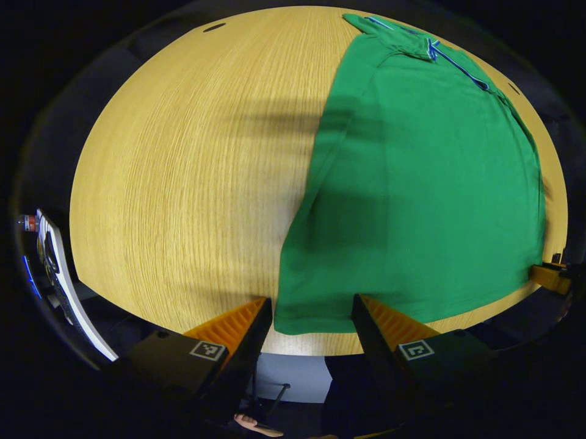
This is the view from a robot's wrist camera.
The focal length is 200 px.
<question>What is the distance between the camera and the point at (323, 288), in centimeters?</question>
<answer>That's 14.4 centimeters.</answer>
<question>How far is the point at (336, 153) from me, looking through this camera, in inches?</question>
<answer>The camera is 5.7 inches from the point at (336, 153).</answer>
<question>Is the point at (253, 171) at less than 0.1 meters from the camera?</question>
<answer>no</answer>
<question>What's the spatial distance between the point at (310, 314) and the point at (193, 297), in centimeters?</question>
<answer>Around 11.2 centimeters.</answer>
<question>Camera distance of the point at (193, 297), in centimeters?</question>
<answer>About 15.8 centimeters.</answer>
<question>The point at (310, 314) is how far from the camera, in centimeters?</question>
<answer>Somewhere near 14.5 centimeters.</answer>
